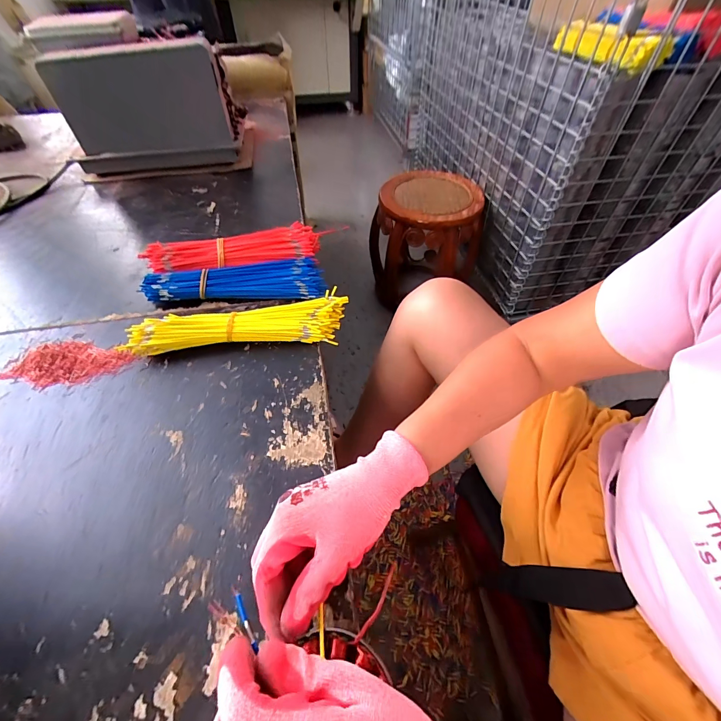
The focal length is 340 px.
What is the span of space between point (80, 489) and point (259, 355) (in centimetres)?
22.1

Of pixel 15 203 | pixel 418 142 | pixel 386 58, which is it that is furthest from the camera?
pixel 386 58

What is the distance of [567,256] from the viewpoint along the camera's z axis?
928 mm

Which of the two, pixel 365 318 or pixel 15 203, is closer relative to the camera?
pixel 15 203

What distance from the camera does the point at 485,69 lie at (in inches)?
37.22

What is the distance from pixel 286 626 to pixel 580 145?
3.025 ft

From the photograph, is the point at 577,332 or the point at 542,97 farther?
the point at 542,97

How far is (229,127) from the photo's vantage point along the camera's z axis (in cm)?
71.5

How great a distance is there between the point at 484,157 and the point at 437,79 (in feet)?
1.364

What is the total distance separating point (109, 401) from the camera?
1.285ft

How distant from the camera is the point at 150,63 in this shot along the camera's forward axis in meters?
0.607

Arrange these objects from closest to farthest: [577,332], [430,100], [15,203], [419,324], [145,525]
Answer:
[577,332] → [145,525] → [419,324] → [15,203] → [430,100]

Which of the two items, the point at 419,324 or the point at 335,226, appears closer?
the point at 419,324

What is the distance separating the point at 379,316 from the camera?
1218 millimetres

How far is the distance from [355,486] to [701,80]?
3.259 feet

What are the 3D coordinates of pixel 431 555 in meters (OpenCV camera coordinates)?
(0.164, 0.449, 0.784)

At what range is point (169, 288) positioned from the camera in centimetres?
47.4

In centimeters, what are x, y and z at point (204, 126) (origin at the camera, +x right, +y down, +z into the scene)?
(-31.9, -47.8, 69.6)

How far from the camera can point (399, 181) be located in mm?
1078

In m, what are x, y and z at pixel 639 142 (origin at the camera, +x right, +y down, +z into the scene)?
(0.590, -0.462, 0.722)

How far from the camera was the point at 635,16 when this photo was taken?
22.24 inches

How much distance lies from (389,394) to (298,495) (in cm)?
32.8

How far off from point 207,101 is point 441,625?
3.790ft
